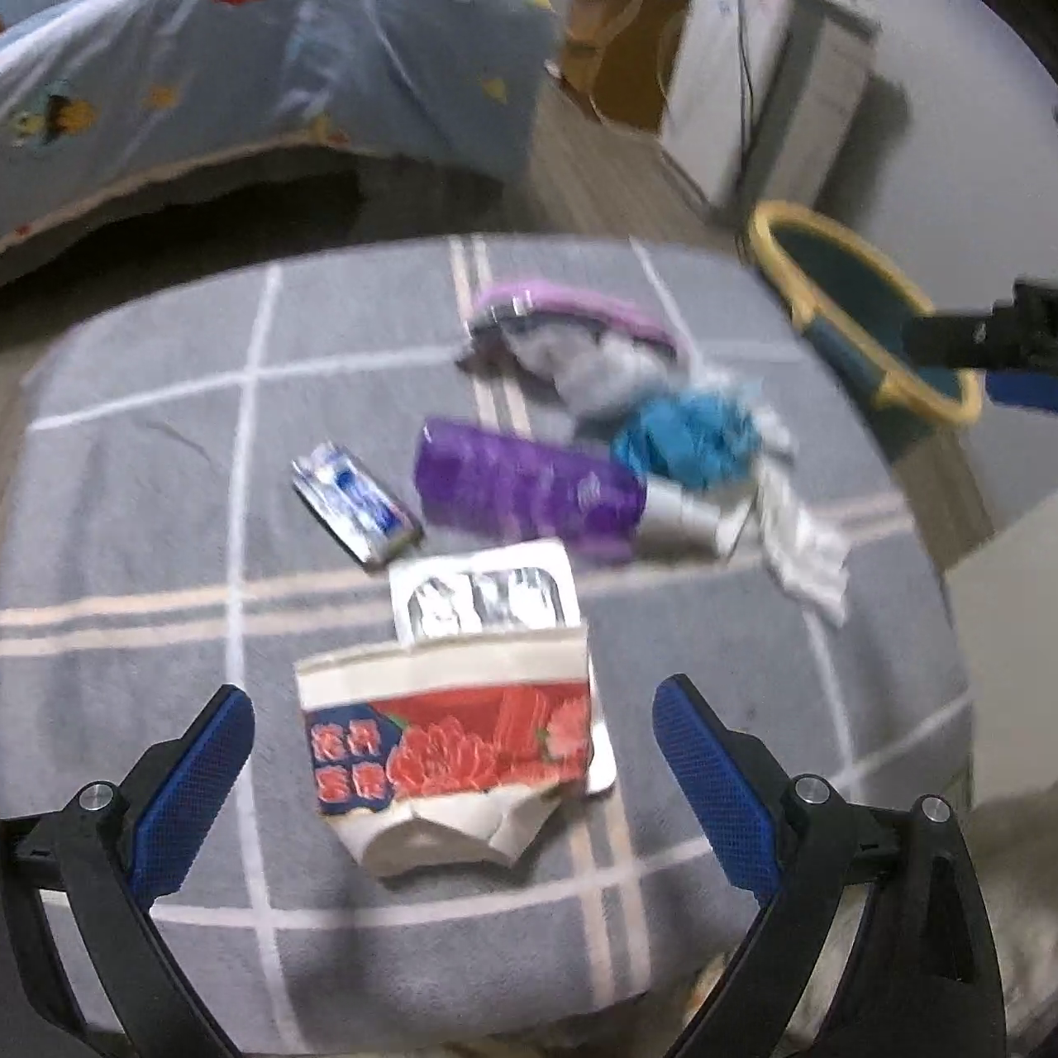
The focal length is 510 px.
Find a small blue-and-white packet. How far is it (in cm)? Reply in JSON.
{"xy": [353, 507], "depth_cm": 19.8}
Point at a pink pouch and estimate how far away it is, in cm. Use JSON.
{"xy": [572, 311], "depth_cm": 22.2}
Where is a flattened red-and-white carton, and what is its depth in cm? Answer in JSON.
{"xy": [456, 757], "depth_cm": 13.5}
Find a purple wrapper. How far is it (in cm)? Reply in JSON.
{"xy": [526, 490], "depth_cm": 18.8}
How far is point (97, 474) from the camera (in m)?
0.207
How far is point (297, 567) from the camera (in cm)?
19.5
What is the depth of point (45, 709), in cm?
15.6
